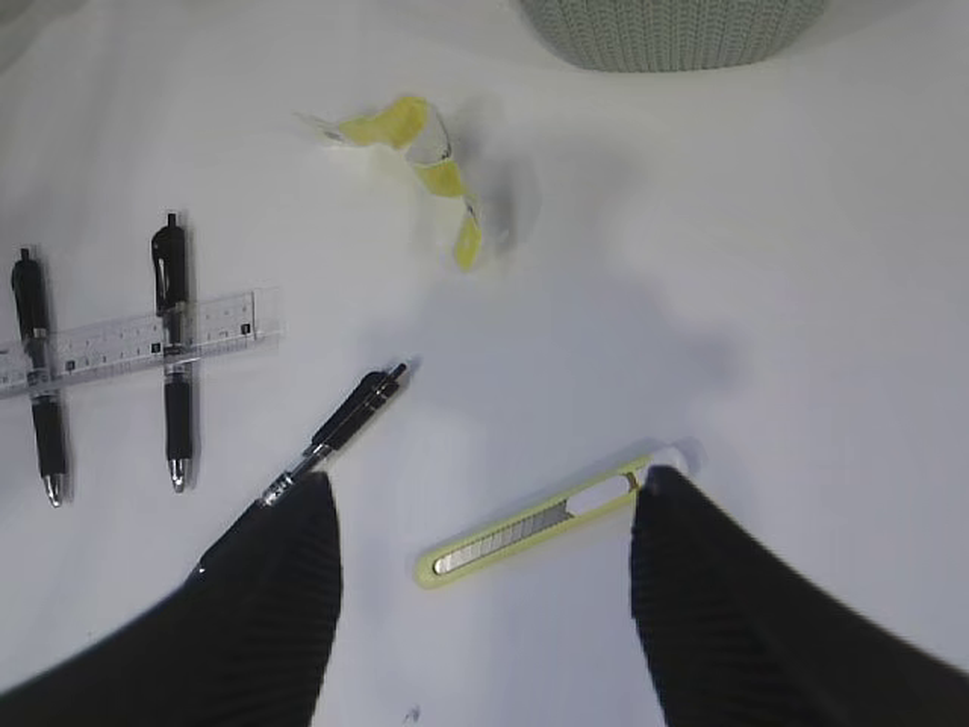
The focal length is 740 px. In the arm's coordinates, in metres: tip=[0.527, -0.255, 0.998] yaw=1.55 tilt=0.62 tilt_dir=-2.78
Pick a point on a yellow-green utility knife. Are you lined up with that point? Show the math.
Yellow-green utility knife: pixel (613, 488)
Spot straight below the gripper: (594, 457)
Offset right in the image ≈ 0.008 m
Offset up in the image ≈ -0.012 m
Image right, in the arm's axes = (cos(yaw), sin(yaw)) = (cos(1.55), sin(1.55)) = (0.021, 1.000)
Image up, in the arm's axes = (-sin(yaw), cos(yaw)) = (-1.000, 0.021)
Move = offset right × image right + offset up × image up = 0.008 × (0.021, 1.000) + (-0.012) × (-1.000, 0.021) = (0.012, 0.008) m
Goal = tip + move = (0.527, -0.255) + (0.012, 0.008) = (0.539, -0.247) m
Length of the move = √(0.012² + 0.008²) = 0.014 m
Lined up (within 0.02 m)? 0.014 < 0.02, so yes
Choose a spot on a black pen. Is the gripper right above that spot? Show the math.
Black pen: pixel (170, 258)
Spot straight below the gripper: (594, 457)
Offset right in the image ≈ -0.219 m
Offset up in the image ≈ 0.104 m
Image right, in the arm's axes = (cos(yaw), sin(yaw)) = (cos(1.55), sin(1.55)) = (0.021, 1.000)
Image up, in the arm's axes = (-sin(yaw), cos(yaw)) = (-1.000, 0.021)
Move = offset right × image right + offset up × image up = -0.219 × (0.021, 1.000) + 0.104 × (-1.000, 0.021) = (-0.109, -0.217) m
Goal = tip + move = (0.527, -0.255) + (-0.109, -0.217) = (0.418, -0.472) m
Length of the move = √((-0.109)² + (-0.217)²) = 0.243 m
Lined up (within 0.02 m)? 0.243 ≥ 0.02, so no
